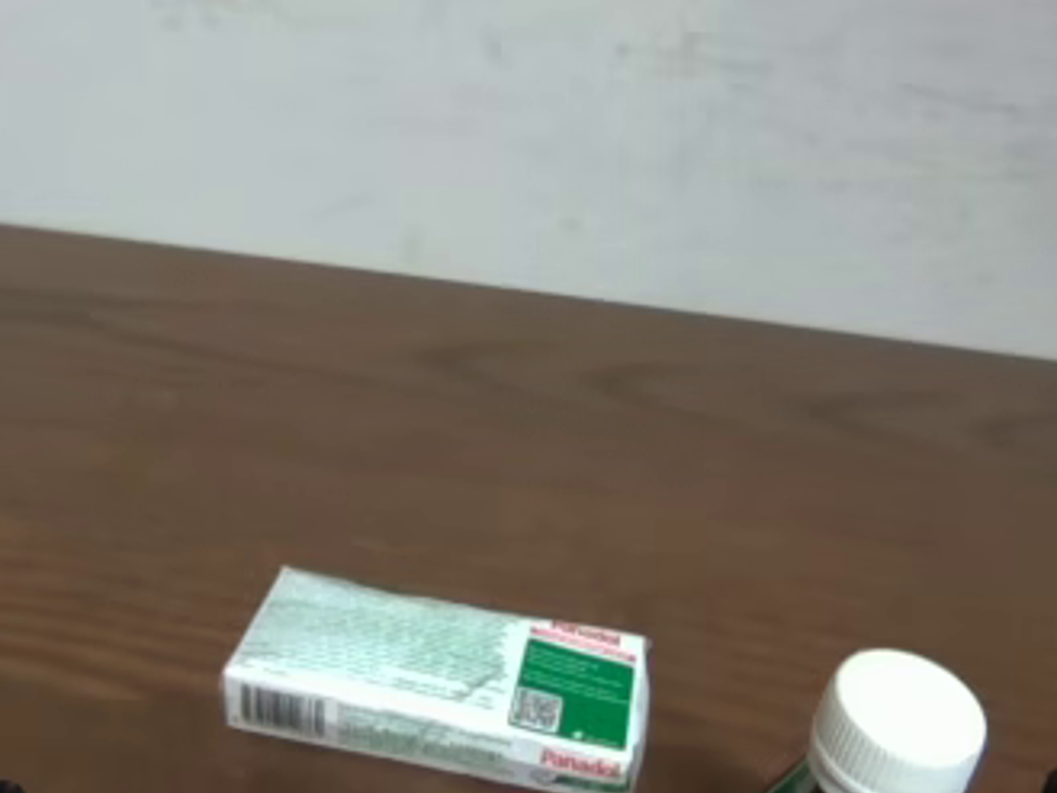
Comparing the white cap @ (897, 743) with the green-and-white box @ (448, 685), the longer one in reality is the green-and-white box.
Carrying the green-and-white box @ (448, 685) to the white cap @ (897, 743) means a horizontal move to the right in the frame.
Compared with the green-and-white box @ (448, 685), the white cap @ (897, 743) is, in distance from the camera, closer.
